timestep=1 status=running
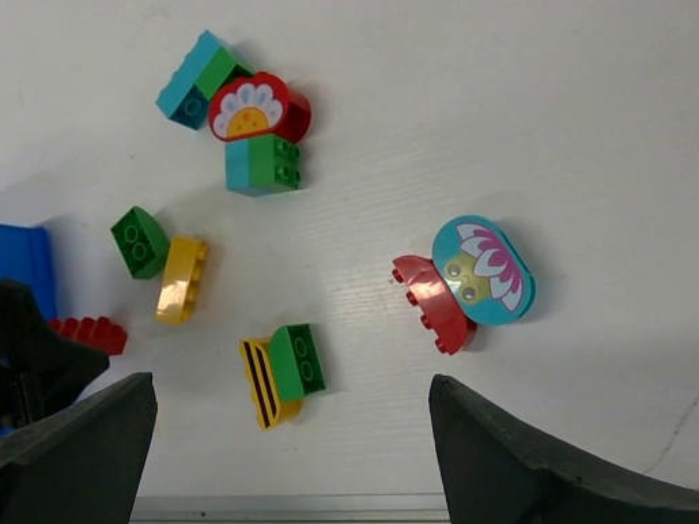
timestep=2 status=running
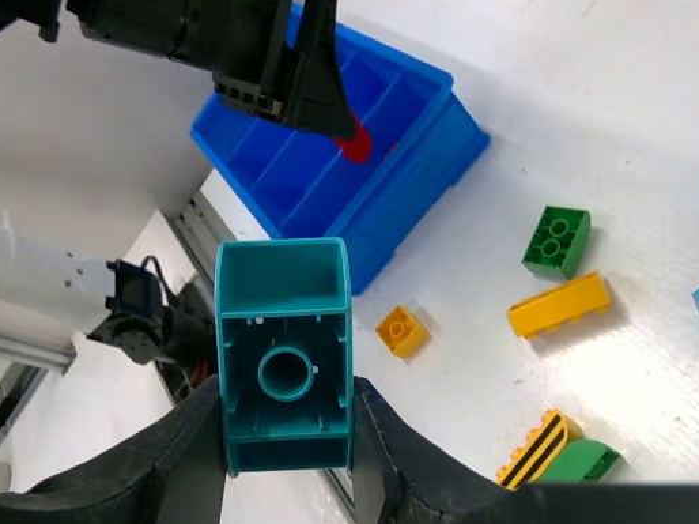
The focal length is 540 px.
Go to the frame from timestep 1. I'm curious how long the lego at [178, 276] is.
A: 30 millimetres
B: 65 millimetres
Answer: B: 65 millimetres
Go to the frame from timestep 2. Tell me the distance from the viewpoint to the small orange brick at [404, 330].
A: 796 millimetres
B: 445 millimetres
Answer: B: 445 millimetres
